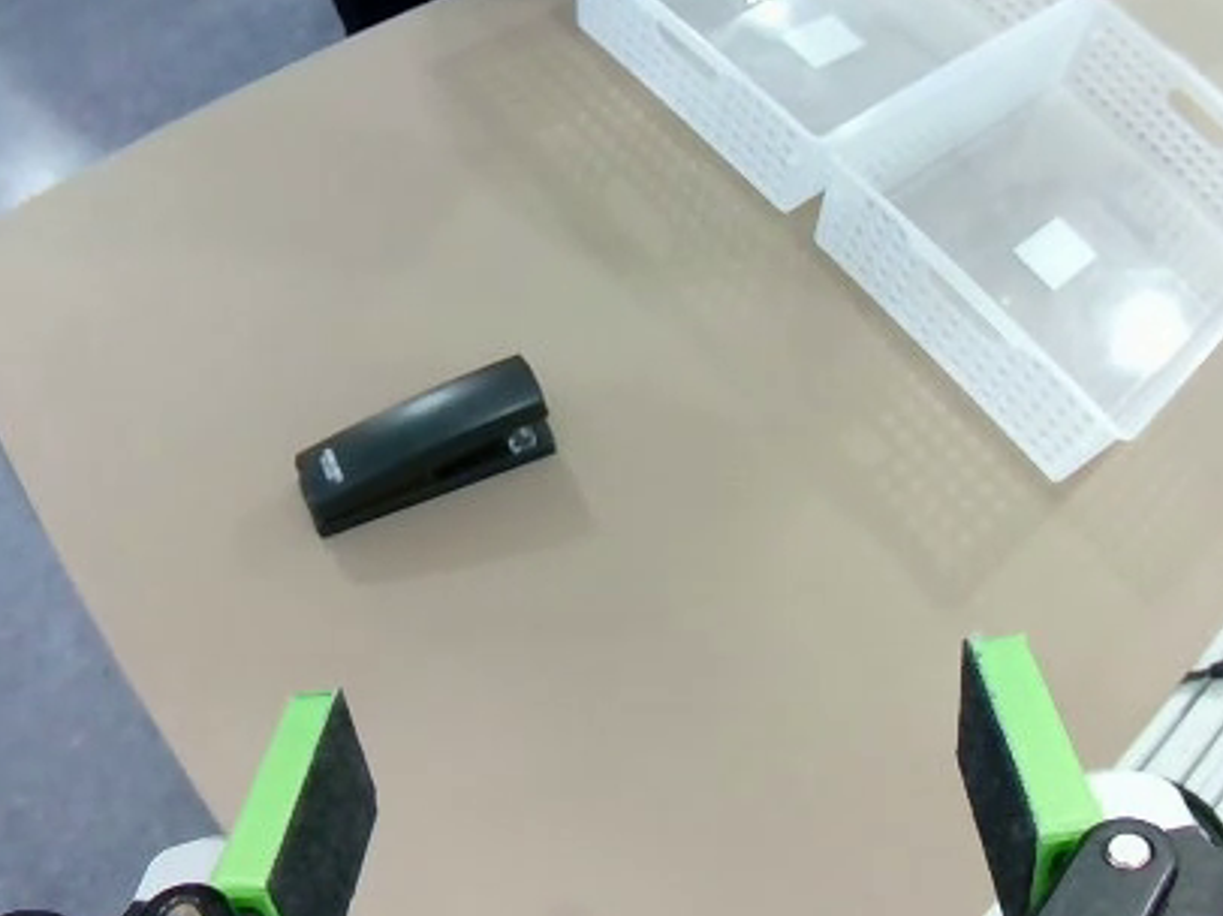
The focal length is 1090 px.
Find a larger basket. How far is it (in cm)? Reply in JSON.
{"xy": [968, 323], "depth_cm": 52.9}
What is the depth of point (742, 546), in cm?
51.1
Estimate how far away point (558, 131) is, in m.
0.633
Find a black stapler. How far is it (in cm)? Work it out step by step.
Location: (429, 450)
Edges: (303, 491), (543, 401)
Span in the image = √((543 - 303)² + (491 - 401)²) = 256 px
Physical span ≈ 11.4 cm
Depth = focal length · physical span / span in the image = 1090 · 11.4 / 256 = 48.5 cm
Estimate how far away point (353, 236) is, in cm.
58.1
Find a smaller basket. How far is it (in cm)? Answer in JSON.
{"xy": [679, 46], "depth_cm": 59.4}
